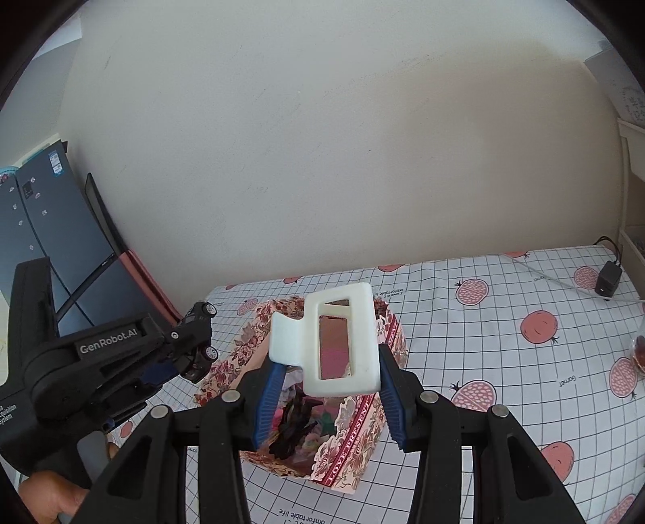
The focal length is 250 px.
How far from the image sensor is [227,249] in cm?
87.4

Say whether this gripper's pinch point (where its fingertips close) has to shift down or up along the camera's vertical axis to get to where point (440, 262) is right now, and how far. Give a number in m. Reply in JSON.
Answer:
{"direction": "up", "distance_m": 0.085}

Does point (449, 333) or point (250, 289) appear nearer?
point (449, 333)

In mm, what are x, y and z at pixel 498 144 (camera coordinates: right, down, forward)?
(343, -279, 347)

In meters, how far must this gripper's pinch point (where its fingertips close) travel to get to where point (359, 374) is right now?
0.03

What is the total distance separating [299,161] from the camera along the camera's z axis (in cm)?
55.1

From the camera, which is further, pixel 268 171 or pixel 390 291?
pixel 268 171

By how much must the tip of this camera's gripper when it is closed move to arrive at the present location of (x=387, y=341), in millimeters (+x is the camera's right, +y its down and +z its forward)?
(74, 34, 167)

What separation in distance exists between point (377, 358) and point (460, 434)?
5.0cm

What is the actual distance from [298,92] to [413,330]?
0.55 meters

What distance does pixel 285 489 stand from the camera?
0.833 ft

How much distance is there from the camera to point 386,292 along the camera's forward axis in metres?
0.51

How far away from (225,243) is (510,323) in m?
0.89

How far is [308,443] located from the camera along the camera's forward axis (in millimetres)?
236

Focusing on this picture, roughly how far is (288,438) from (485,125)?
620 millimetres

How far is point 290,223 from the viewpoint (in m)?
0.69

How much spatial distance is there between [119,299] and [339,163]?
1.52 metres

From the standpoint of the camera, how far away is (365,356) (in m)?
0.10

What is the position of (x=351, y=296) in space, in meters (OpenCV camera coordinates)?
(0.012, 0.006, 0.116)

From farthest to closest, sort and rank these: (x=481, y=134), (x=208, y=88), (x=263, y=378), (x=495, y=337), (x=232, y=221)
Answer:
(x=232, y=221)
(x=208, y=88)
(x=481, y=134)
(x=495, y=337)
(x=263, y=378)

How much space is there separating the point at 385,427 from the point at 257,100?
28.10 inches

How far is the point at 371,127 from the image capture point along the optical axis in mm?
438

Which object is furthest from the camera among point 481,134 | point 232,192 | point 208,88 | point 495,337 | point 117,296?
point 117,296

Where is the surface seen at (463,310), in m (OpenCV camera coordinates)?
(0.237, 0.045, 0.381)

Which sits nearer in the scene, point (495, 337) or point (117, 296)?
point (495, 337)

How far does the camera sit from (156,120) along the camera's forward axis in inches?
23.08

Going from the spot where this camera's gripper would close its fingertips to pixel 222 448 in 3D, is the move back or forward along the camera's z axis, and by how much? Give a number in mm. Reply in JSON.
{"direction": "back", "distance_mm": 78}
